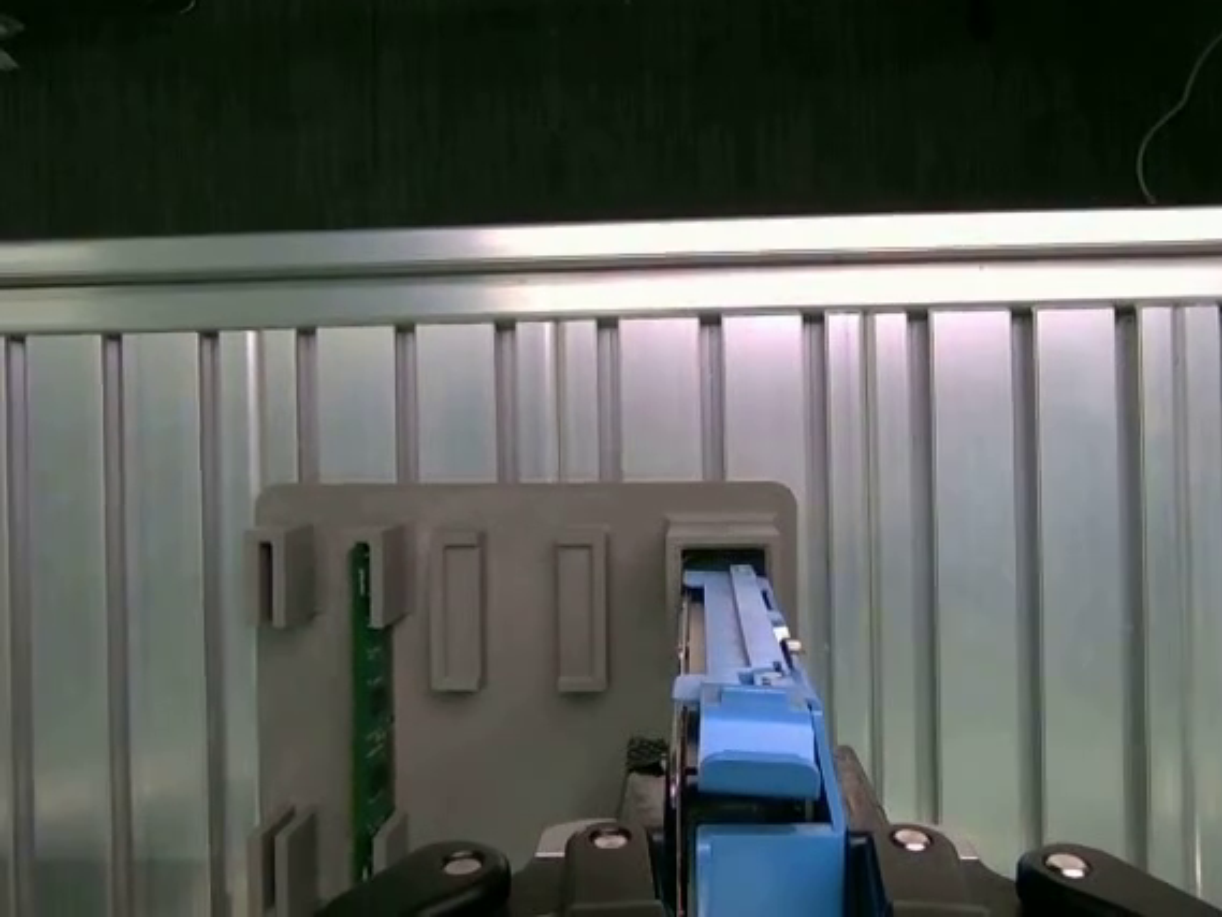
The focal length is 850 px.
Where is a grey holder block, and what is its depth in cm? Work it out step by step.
Location: (280, 552)
Opposite edges: (280, 529), (280, 628)
Apparent size = 628 - 529 = 99 px
Physical size ~ 3.5 cm
Depth = focal length * physical size / apparent size = 850 * 3.5 / 99 = 30.1 cm
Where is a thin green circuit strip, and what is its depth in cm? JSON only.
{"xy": [374, 718], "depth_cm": 30.8}
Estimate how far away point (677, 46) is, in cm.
108.7
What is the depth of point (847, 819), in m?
0.118
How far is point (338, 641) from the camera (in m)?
0.323
